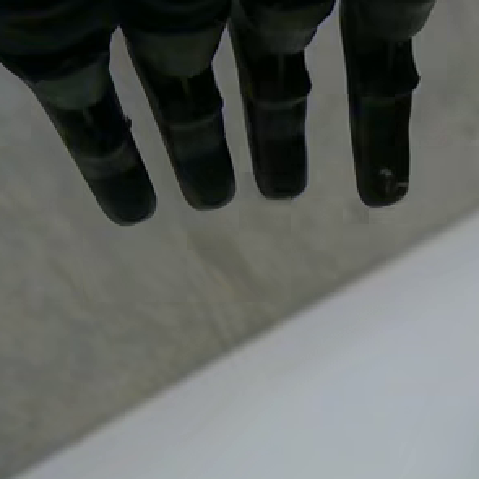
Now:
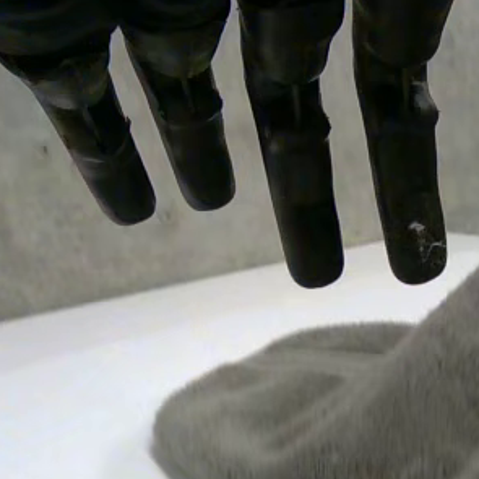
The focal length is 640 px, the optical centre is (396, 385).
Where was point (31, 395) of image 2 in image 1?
[325, 394]
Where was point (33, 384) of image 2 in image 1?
[319, 384]
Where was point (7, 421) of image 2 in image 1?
[321, 419]
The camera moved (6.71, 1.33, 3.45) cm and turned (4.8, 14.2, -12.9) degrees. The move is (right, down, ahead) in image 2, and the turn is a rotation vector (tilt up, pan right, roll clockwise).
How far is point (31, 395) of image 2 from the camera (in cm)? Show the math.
Same point in image 1: (325, 394)
Lens distortion: small
With the camera's turn undone = (325, 394) rotated by (-4.8, -14.2, 12.9) degrees = (151, 414)
Parallax in x = 151 - 31 = 120 px
Pixels from centre = 151 - 396 = -245 px
Depth = (focal length * move right - pixels from centre * move ahead) / parallax = (640 * 6.71 - (-245) * 3.45) / 120 = (4294.4 - (-845.25)) / 120 = 5139.65 / 120 = 42.8 cm
